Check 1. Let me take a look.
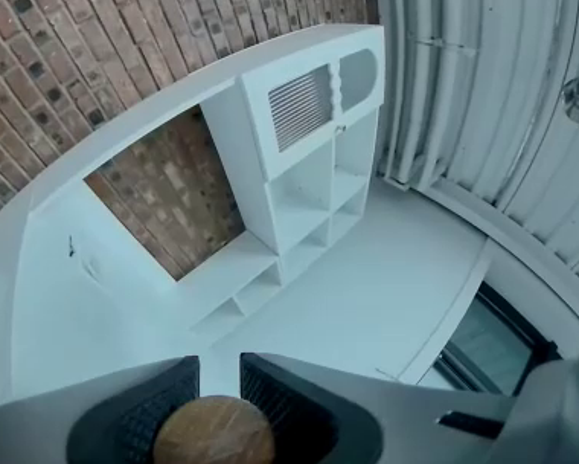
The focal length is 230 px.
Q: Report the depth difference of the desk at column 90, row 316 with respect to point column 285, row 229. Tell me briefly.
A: -777 millimetres.
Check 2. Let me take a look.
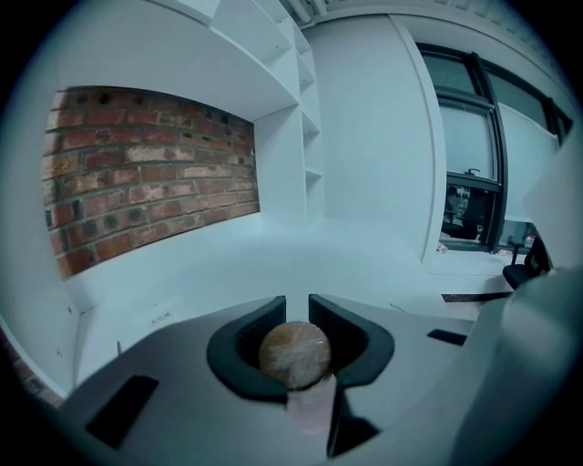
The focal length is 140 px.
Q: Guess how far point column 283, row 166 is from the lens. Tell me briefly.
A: Roughly 510 millimetres from the viewpoint.
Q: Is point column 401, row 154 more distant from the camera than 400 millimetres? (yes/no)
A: Yes
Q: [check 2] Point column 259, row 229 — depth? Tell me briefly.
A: Approximately 605 millimetres.
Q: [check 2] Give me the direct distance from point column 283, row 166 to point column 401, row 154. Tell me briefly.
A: It comes to 593 millimetres.
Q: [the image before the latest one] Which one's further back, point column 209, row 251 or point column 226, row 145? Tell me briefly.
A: Point column 209, row 251 is the farther one.
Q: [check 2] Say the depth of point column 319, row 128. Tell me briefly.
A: 623 millimetres from the camera.
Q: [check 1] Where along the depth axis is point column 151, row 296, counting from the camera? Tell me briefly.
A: Estimated at 681 millimetres.
